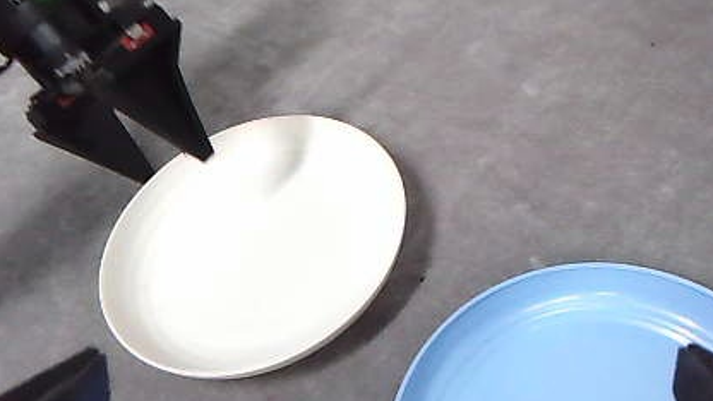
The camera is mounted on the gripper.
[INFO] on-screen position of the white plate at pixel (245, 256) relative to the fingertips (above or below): above
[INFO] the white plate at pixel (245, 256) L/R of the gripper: left
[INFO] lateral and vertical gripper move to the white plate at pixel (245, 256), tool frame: 92 mm left; 148 mm down
